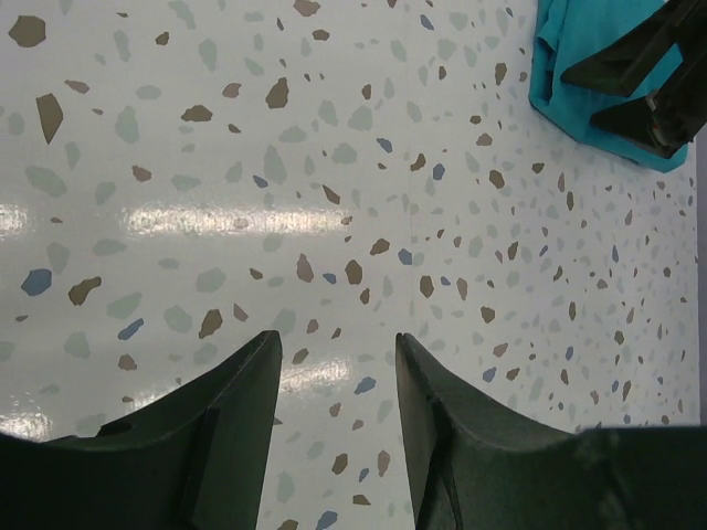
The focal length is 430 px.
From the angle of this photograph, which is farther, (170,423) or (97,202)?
(97,202)

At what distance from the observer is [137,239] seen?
10.06 inches

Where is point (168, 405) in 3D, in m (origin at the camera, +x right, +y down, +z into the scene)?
(-0.037, 0.027, 0.083)

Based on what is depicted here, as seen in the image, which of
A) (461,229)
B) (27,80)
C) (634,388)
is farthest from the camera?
(634,388)

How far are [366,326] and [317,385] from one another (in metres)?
0.058

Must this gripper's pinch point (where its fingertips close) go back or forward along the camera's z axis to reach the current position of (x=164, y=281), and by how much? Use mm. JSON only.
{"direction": "forward", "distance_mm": 115}

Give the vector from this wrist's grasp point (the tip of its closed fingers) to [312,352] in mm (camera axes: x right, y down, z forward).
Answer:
(-27, 37, 164)

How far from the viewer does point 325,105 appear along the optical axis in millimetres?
316

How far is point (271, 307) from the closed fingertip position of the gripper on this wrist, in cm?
15.8

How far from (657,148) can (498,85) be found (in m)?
0.161

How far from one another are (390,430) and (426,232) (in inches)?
6.50

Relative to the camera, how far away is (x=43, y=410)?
0.233 m

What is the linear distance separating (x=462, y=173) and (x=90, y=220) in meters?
0.288

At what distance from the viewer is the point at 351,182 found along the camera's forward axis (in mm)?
328

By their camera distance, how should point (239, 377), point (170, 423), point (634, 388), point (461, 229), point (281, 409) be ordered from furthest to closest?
1. point (634, 388)
2. point (461, 229)
3. point (281, 409)
4. point (239, 377)
5. point (170, 423)

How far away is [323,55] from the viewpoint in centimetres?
31.6

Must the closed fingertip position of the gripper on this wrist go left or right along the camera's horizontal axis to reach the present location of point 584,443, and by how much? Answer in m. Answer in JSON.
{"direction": "right", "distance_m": 0.026}

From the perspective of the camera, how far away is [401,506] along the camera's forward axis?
1.157 ft

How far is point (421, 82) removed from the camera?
1.182 feet

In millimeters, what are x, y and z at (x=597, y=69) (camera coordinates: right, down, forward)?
(211, -178, 380)

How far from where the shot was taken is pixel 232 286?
0.284 metres

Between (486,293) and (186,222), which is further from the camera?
(486,293)

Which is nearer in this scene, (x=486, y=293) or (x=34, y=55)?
(x=34, y=55)

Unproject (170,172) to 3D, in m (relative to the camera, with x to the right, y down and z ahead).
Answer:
(-0.117, -0.059, 0.265)

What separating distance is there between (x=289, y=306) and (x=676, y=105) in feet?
1.151

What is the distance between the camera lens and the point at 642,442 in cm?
3.3

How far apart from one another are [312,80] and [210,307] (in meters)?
0.177
